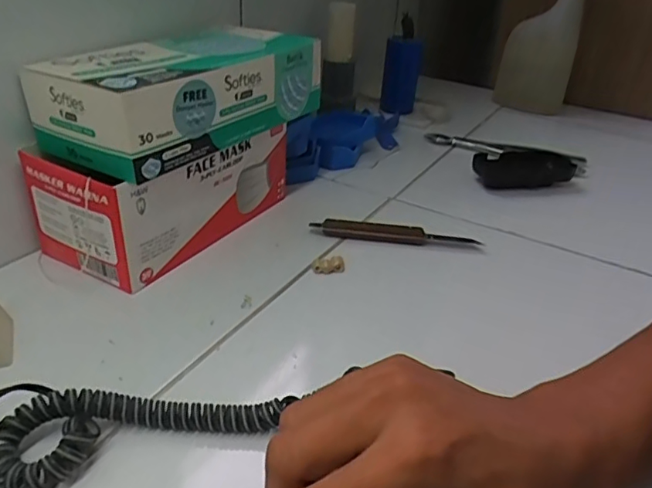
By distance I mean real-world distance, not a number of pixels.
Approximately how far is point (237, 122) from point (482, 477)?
0.30 meters

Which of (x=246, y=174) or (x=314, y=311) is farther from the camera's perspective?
(x=314, y=311)

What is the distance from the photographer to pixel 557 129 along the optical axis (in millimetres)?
803

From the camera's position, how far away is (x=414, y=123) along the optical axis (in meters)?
0.77

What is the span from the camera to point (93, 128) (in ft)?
1.14

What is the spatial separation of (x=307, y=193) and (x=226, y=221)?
0.399 ft

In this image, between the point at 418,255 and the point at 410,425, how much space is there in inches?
11.18

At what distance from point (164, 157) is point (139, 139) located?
0.082ft

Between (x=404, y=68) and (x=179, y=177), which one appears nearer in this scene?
(x=179, y=177)

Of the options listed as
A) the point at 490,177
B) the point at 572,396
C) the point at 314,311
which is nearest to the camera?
the point at 572,396

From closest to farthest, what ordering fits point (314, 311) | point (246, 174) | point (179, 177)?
point (179, 177) → point (246, 174) → point (314, 311)

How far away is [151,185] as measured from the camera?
0.37 metres

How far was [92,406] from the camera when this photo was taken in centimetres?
28.5

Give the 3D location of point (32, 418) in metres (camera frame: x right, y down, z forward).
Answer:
(-0.149, 0.089, 0.276)

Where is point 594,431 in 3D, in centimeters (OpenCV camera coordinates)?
(11.9, 8.3, 24.1)

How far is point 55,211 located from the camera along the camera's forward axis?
15.47 inches

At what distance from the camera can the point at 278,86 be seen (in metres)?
0.44

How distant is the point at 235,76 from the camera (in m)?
0.39

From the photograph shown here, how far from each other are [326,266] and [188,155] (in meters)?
0.14

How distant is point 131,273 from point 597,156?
0.66 metres

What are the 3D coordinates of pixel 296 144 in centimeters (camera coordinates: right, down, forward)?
(-3.1, -10.4, 56.4)

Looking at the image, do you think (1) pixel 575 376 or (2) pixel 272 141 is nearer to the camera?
(1) pixel 575 376

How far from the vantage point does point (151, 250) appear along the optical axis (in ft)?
1.29
